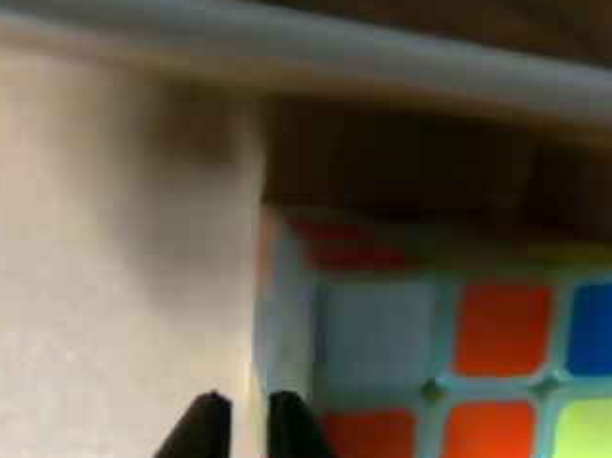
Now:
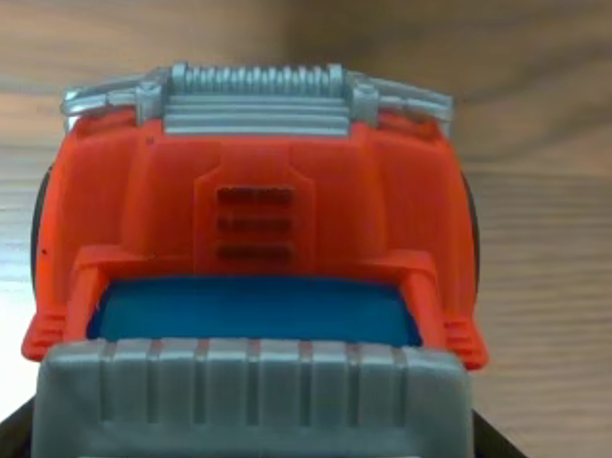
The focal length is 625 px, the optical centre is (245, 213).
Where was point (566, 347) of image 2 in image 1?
out of view
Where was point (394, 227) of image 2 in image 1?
moved
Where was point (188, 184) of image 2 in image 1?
moved
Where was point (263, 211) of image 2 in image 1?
moved
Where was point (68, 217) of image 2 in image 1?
moved
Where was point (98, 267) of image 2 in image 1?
moved
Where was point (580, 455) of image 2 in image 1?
out of view
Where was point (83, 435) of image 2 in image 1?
moved
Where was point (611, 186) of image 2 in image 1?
out of view
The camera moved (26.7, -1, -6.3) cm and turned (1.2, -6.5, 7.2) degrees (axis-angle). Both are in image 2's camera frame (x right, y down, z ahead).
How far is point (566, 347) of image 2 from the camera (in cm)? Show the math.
Match in image 1: out of view, so can't triangulate
Estimated depth ≈ 22.2 cm
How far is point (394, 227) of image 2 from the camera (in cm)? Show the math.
Match in image 1: it moved, so can't triangulate
Estimated depth ≈ 7.4 cm
